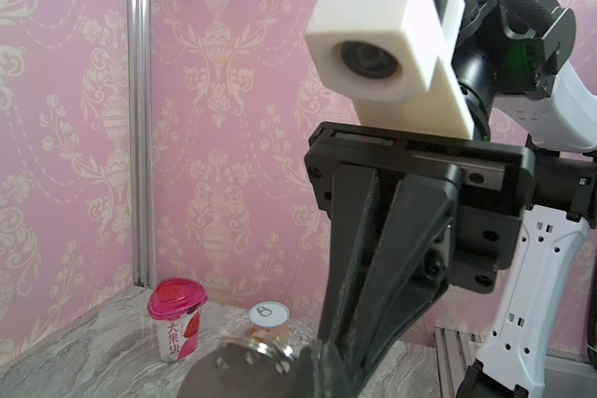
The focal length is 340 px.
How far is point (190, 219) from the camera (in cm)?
84.6
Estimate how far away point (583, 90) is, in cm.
32.1
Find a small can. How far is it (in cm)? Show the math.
Position in the image: (269, 315)
Opposite edges: (250, 321), (288, 322)
Span in the image = √((288 - 250)² + (322 - 321)²) = 38 px
Actual span ≈ 6.9 cm
Distance from the camera = focal length · actual span / span in the image = 340 · 6.9 / 38 = 61.7 cm
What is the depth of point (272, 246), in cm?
80.0
